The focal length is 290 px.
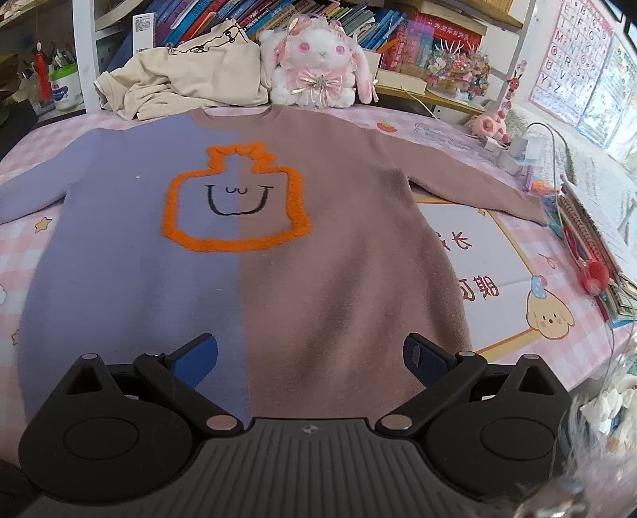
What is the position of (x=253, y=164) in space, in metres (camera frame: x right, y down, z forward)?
(-0.063, -0.116, 0.324)

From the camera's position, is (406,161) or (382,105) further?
(382,105)

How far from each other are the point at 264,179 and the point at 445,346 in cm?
24.0

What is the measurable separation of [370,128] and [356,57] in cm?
14.0

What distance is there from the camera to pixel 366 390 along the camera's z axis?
180 mm

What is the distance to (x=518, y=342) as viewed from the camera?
8.88 inches

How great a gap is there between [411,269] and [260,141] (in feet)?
0.817

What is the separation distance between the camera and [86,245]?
21.7 centimetres

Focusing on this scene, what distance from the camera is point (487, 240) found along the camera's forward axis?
313mm

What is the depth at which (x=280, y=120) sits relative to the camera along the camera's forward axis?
0.399 metres

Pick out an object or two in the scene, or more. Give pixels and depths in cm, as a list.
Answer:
- cream garment (191, 84): 41.3 cm
- pink checked bed cover (498, 255): 30.0 cm
- plush rabbit (319, 68): 42.0 cm
- sweater (247, 255): 23.6 cm

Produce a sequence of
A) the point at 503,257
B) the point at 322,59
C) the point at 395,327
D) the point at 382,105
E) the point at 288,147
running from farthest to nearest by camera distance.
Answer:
the point at 382,105 > the point at 322,59 > the point at 288,147 > the point at 503,257 > the point at 395,327

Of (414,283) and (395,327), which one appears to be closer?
(395,327)

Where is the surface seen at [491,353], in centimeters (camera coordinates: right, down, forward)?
(16.1, 7.7, 21.6)

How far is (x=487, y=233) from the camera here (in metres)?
0.323

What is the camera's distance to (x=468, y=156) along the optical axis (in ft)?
1.540

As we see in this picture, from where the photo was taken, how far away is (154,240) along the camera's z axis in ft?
0.760

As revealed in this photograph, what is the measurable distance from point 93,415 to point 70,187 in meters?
0.330
